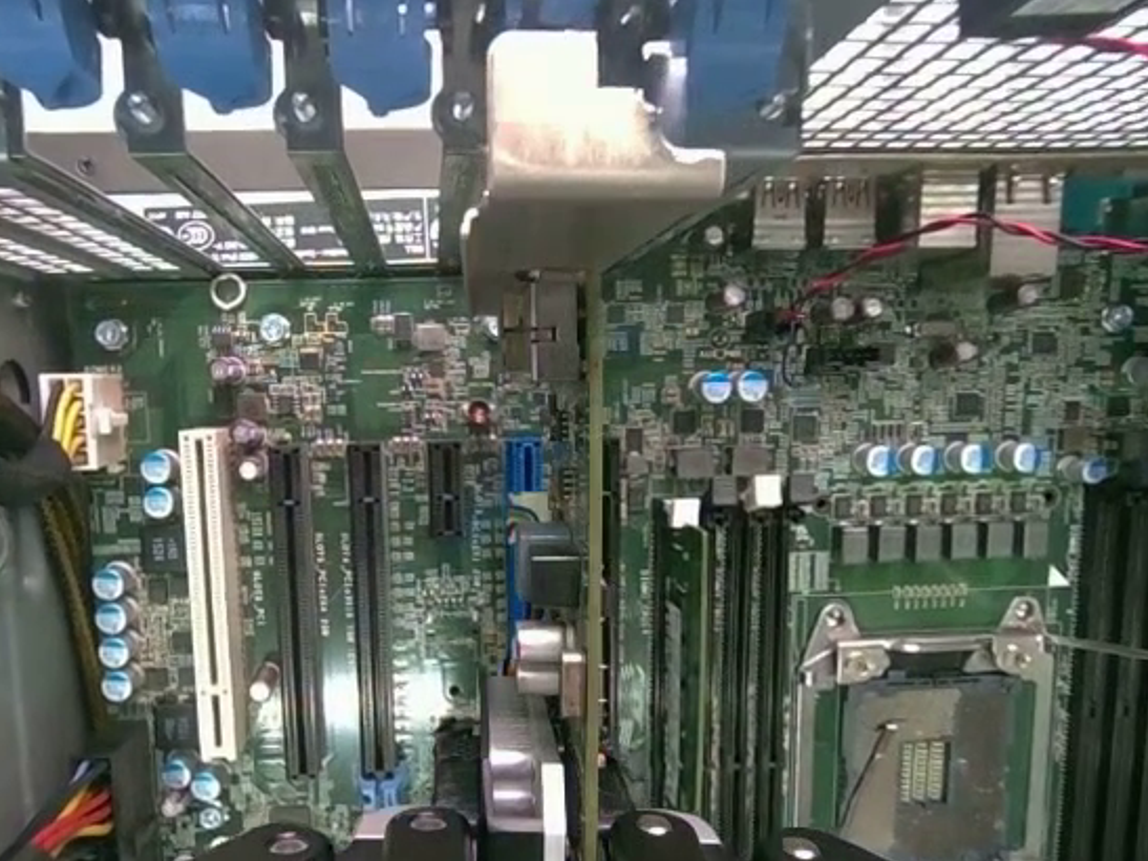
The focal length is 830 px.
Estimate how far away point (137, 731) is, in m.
0.216
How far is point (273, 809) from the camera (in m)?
0.229
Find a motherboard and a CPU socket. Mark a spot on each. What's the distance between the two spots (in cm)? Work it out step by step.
Motherboard: pixel (420, 366), depth ~ 21.7 cm
CPU socket: pixel (922, 754), depth ~ 23.7 cm
Gap across the image ~ 18.0 cm
Depth gap = 23.7 - 21.7 = 2.0 cm
Straight-line distance = sqrt(gap across the image**2 + depth gap**2) = sqrt(18.0**2 + 2.0**2) = 18.1 cm
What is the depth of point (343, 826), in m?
0.230
